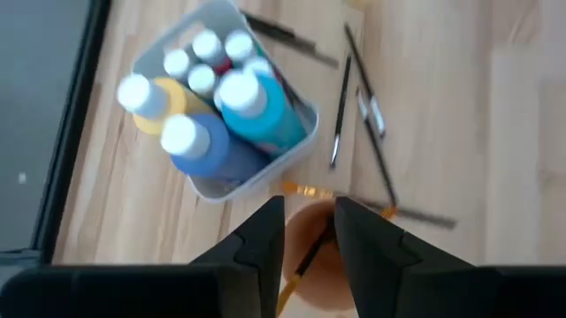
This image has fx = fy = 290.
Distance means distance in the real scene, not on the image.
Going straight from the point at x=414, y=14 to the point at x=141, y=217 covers 42 cm.
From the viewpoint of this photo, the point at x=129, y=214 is 38 cm away.
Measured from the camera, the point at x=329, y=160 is 33 cm away.
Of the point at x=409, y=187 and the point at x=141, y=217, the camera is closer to the point at x=409, y=187.
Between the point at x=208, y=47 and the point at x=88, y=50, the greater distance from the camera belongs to the point at x=88, y=50.
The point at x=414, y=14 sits 34 cm from the camera.
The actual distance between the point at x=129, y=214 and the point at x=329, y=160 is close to 27 cm.
